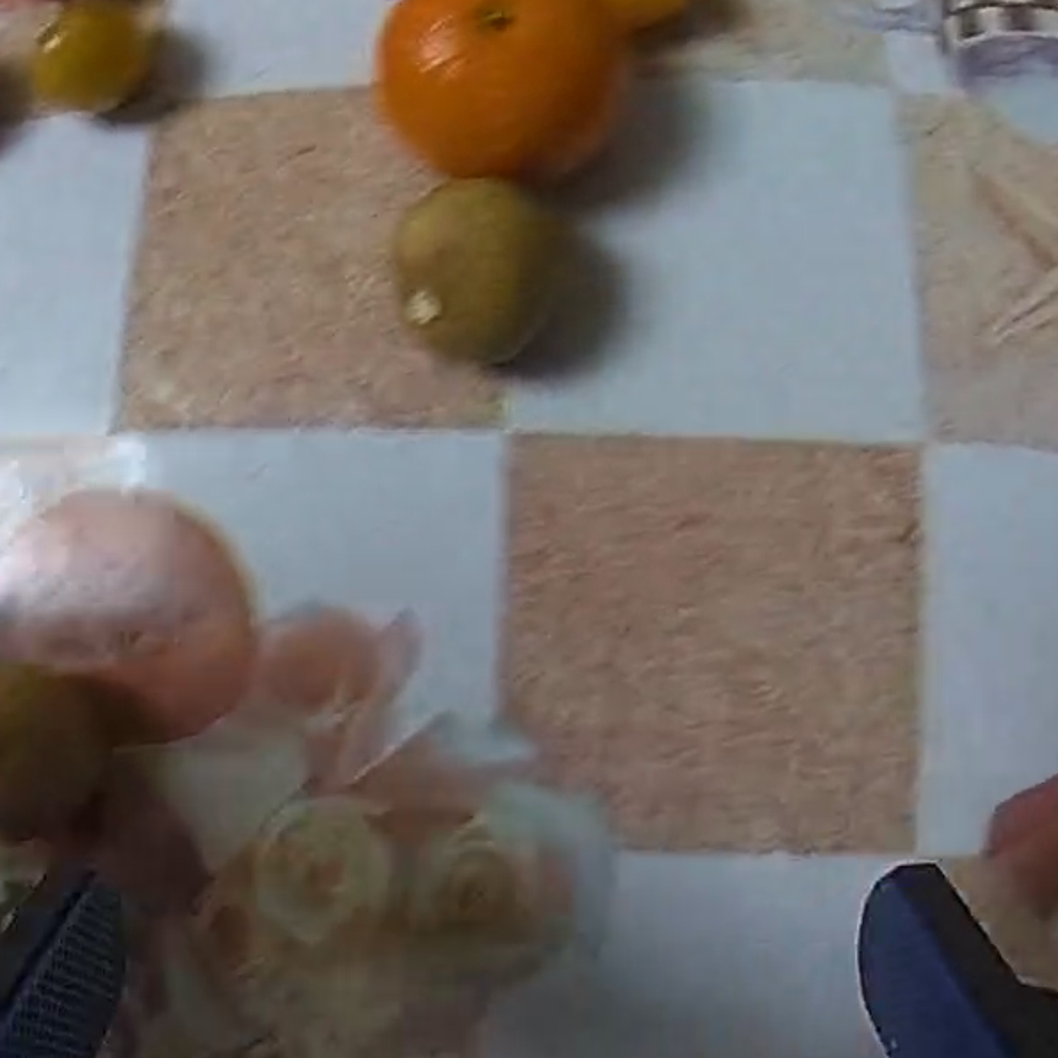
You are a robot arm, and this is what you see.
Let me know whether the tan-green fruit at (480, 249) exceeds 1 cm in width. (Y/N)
Y
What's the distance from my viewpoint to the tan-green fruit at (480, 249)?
About 5.8 in.
